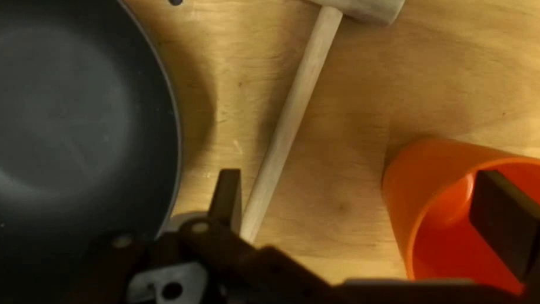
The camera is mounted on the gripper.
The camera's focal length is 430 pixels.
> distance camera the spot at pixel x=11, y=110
about 0.246 m
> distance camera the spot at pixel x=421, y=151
about 0.224 m
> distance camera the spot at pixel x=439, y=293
about 0.093 m
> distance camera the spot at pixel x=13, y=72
about 0.241 m
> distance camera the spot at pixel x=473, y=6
about 0.230 m
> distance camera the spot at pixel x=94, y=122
about 0.248 m
